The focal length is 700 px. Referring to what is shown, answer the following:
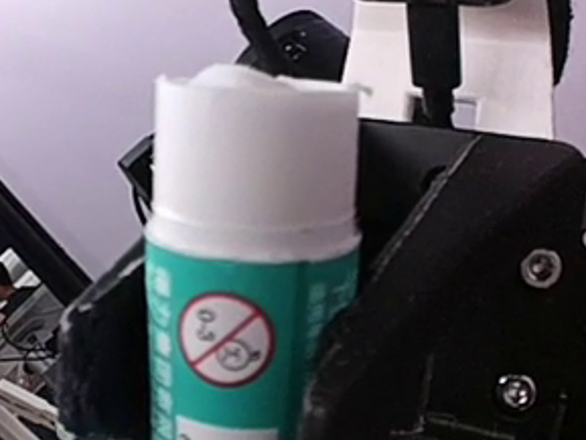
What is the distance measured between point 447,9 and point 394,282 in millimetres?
75

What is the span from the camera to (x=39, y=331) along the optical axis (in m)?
0.878

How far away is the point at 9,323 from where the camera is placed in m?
0.829

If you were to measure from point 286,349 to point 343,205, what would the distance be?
0.015 metres

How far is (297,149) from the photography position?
6.5 cm

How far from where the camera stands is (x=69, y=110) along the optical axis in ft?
2.083

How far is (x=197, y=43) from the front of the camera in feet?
2.011

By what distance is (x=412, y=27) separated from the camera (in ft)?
0.443

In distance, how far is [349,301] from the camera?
7.2 centimetres

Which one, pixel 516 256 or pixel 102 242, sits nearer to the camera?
pixel 516 256

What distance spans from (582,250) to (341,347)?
79mm

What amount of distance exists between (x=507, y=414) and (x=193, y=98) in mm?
80

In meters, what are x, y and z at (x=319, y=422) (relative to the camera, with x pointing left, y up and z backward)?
(-0.003, -0.019, -0.064)

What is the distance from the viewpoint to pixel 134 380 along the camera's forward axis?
7.6 cm

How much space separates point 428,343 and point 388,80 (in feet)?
0.292

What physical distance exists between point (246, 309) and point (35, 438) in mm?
1281

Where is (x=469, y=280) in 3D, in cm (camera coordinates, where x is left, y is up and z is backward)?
(-2.2, -0.8, -8.6)

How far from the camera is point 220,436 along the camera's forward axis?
6.8 centimetres

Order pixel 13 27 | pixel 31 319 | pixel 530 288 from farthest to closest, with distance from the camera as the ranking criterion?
1. pixel 31 319
2. pixel 13 27
3. pixel 530 288

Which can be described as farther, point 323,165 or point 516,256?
point 516,256

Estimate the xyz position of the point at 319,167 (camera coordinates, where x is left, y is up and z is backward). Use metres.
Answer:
(-0.003, 0.005, -0.066)

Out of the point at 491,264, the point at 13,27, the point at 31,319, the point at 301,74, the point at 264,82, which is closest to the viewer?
the point at 264,82

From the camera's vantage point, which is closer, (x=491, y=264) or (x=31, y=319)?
(x=491, y=264)
